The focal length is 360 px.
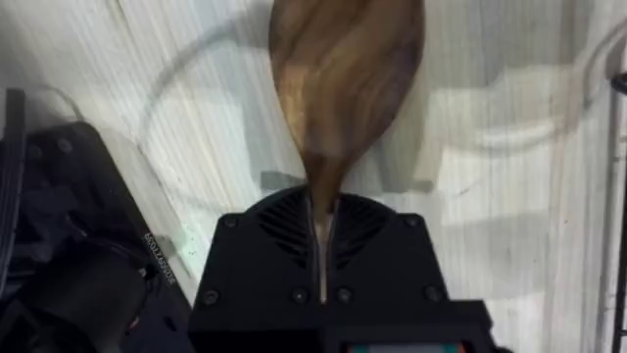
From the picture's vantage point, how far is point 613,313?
0.750ft

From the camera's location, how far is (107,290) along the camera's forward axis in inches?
7.88

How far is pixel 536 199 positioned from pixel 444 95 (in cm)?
8.1

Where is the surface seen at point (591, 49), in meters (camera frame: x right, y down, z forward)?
(0.123, -0.055, 0.162)

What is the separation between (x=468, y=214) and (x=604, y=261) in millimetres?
88

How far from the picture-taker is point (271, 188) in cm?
21.2

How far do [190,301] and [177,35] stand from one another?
0.186m

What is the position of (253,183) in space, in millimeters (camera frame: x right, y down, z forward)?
(-38, 7, 211)

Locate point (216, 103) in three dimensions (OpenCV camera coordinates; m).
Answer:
(-0.054, -0.036, 0.191)

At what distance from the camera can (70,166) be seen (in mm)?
203

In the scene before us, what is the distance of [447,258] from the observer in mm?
222

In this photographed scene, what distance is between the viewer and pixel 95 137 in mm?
203

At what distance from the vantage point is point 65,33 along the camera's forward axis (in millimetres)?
181

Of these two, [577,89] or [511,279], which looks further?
[511,279]

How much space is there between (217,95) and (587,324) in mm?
273

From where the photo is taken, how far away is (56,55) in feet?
0.612

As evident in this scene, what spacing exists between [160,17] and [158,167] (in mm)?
84

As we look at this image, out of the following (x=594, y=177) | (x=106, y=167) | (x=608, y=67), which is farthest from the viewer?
(x=106, y=167)

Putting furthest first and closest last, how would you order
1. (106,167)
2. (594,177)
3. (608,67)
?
(106,167), (594,177), (608,67)

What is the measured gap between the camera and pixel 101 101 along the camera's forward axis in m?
0.196

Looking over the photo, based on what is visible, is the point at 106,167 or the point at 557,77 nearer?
the point at 557,77

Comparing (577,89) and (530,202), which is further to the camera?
(530,202)

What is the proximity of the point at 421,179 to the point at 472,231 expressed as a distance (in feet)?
0.155
